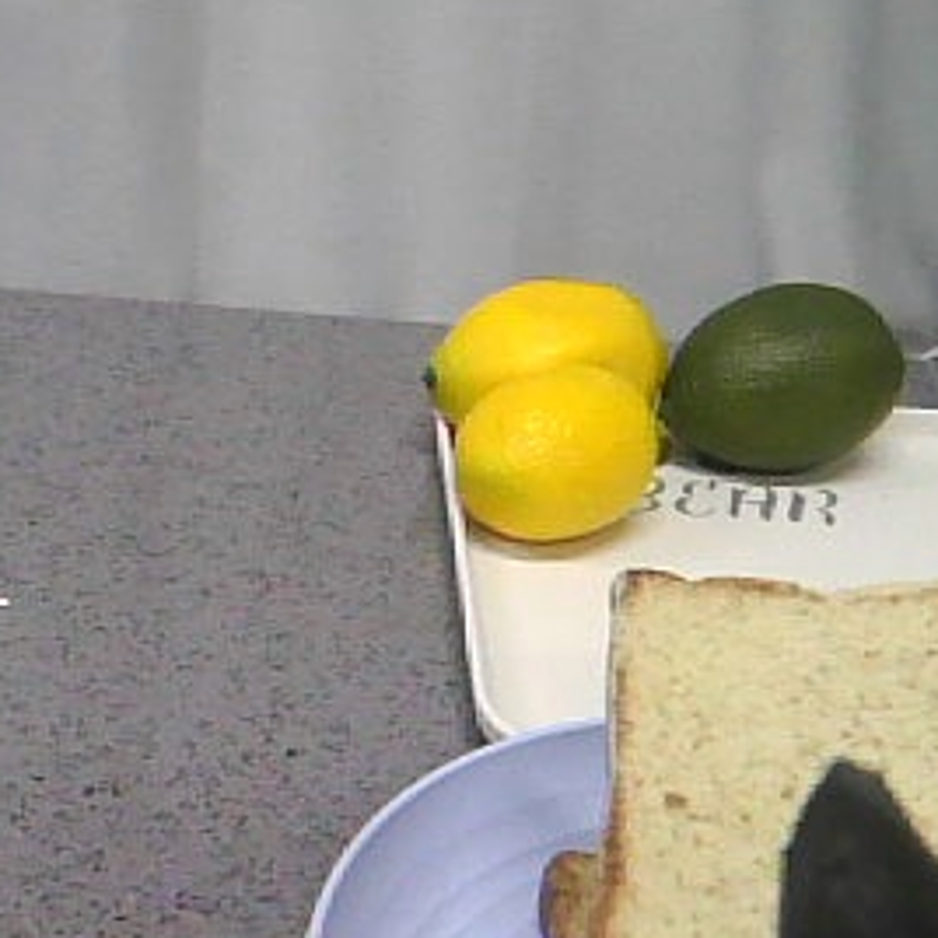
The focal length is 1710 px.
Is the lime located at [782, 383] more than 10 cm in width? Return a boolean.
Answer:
false
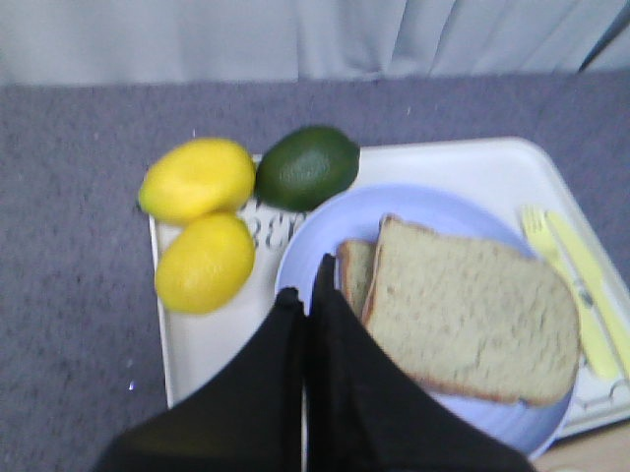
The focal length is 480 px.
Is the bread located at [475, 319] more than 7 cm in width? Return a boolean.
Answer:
true
